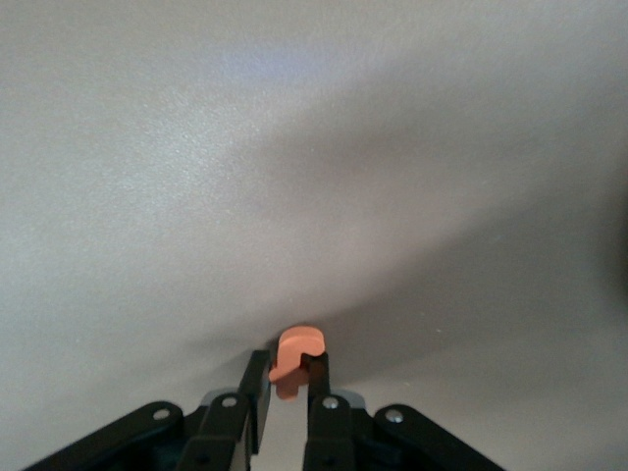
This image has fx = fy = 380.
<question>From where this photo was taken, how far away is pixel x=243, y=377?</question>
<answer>13.6 cm</answer>
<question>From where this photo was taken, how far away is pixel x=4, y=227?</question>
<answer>15.9 cm</answer>
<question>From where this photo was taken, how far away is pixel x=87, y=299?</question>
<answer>16.4 cm</answer>
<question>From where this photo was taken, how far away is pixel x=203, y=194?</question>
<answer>15.0 cm</answer>
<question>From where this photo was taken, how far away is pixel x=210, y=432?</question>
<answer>10.3 cm</answer>
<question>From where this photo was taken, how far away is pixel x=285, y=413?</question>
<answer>17.1 cm</answer>
